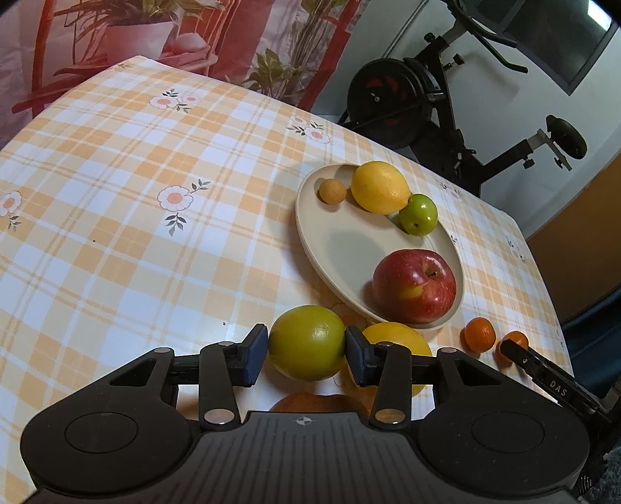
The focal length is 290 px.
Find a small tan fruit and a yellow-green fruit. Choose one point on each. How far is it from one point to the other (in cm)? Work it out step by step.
Small tan fruit: at (333, 191), depth ≈ 27.6 cm
Yellow-green fruit: at (307, 336), depth ≈ 13.7 cm
Offset across the image ≈ 10.8 cm
Depth offset = 27.6 − 13.7 = 13.9 cm
Total distance = √(offset across the image² + depth offset²) = √(10.8² + 13.9²) = 17.6 cm
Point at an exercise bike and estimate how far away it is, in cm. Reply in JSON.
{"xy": [393, 97], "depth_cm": 115.2}
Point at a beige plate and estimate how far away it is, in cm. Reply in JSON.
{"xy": [346, 240], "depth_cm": 27.2}
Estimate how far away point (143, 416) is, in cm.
5.4
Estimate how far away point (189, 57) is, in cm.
47.3
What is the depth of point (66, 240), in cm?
16.6
